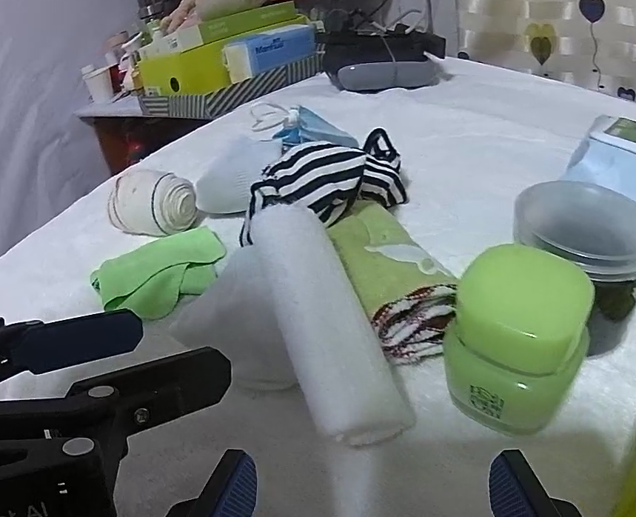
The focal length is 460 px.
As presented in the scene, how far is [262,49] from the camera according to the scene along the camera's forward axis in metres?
0.639

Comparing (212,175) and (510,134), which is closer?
(212,175)

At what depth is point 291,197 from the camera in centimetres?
22.6

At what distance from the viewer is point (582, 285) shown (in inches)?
5.63

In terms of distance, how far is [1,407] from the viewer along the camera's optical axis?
0.090m

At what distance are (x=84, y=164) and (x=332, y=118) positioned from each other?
942 mm

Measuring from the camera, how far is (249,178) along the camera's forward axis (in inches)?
12.21

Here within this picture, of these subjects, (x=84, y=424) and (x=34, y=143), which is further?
(x=34, y=143)

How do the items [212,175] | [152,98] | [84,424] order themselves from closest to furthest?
[84,424] → [212,175] → [152,98]

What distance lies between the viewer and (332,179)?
23.3cm

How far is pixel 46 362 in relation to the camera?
0.156 metres

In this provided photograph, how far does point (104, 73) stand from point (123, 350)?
1.086 meters

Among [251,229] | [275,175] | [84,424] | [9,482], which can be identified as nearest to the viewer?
[9,482]

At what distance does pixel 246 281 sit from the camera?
199 millimetres

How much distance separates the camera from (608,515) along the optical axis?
0.123 m

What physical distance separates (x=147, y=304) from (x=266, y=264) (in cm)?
11.2

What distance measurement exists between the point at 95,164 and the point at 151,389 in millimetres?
1239

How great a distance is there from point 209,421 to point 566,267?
0.537ft

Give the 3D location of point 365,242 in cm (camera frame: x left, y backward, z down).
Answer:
(-2.3, -22.5, -0.8)

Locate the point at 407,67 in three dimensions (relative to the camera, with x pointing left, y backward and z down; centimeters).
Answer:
(-10.6, -53.9, -24.7)

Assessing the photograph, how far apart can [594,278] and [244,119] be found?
469 millimetres

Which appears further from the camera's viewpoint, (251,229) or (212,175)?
(212,175)

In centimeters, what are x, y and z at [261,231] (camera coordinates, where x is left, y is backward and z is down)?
(2.4, -19.1, -1.2)
